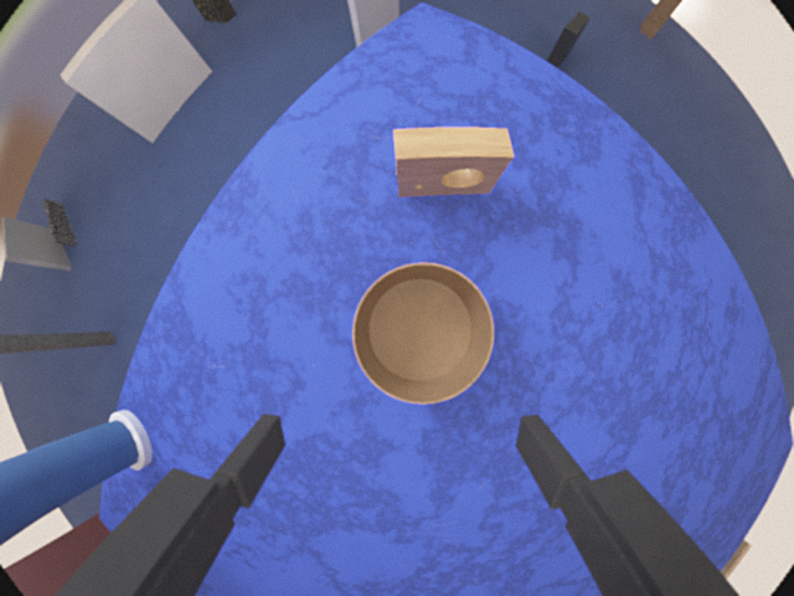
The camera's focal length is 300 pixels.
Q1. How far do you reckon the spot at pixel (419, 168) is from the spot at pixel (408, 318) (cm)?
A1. 13.4 cm

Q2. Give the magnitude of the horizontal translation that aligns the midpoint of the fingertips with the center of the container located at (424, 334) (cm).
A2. 3.7 cm

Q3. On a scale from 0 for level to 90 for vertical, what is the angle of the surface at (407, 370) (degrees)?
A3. 1 deg

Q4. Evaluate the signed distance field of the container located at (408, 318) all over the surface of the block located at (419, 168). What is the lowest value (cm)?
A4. 7.7 cm

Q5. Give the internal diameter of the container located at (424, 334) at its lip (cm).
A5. 10.5 cm

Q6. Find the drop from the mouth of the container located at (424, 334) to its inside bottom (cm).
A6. 5.4 cm

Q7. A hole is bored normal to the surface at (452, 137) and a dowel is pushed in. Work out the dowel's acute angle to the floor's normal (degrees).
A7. 0 deg

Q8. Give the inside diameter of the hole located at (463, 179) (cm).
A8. 3.9 cm

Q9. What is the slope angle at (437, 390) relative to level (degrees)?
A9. 85 deg

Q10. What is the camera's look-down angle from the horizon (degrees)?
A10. 87 deg

